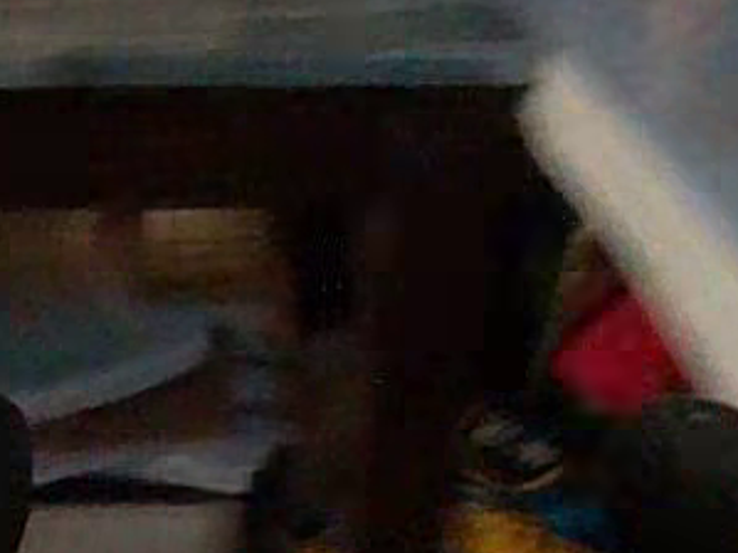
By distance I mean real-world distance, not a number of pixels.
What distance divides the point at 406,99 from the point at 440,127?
0.075ft

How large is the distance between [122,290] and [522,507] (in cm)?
43.9

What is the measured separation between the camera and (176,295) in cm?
99.1

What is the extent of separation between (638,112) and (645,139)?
31mm

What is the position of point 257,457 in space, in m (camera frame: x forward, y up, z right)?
(0.876, -0.162, -0.098)

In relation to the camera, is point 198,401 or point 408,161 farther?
point 198,401

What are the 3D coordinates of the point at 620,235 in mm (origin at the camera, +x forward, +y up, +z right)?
(367, 13, 87)

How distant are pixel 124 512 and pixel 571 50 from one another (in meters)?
0.580

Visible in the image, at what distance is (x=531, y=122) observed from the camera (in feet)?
1.596

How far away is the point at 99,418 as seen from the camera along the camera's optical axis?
88.6 cm

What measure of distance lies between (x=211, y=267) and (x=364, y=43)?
0.579 m

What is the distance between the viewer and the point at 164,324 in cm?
95.1

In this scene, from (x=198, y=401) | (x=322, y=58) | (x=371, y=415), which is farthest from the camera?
(x=198, y=401)

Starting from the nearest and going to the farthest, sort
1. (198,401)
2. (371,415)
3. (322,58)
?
(322,58)
(371,415)
(198,401)

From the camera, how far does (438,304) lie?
1.830ft

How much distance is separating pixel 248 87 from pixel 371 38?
0.066 meters

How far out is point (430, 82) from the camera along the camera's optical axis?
476 mm

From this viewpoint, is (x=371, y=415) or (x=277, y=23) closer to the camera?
(x=277, y=23)

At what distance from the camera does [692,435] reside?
9.2cm

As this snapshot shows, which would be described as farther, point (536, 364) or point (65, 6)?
point (536, 364)

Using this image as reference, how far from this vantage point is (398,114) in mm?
485

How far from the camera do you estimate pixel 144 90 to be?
0.463m

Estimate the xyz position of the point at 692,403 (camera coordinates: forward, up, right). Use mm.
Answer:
(99, -12, 31)
